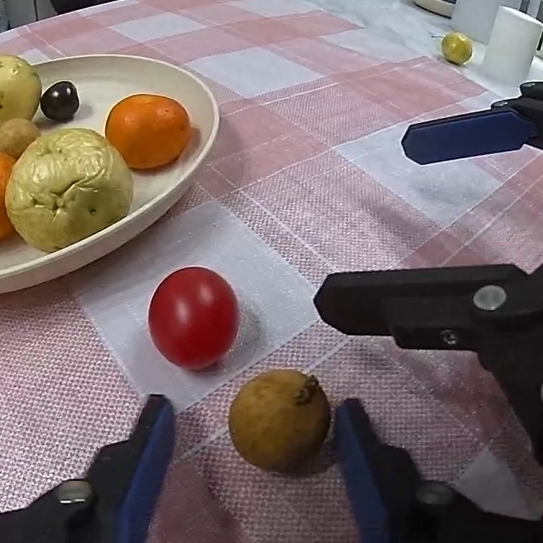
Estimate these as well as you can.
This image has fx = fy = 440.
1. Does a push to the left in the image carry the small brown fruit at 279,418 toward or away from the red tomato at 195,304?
toward
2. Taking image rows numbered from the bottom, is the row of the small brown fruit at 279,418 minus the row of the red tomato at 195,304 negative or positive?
negative
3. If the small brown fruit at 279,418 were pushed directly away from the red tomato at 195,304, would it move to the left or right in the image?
right
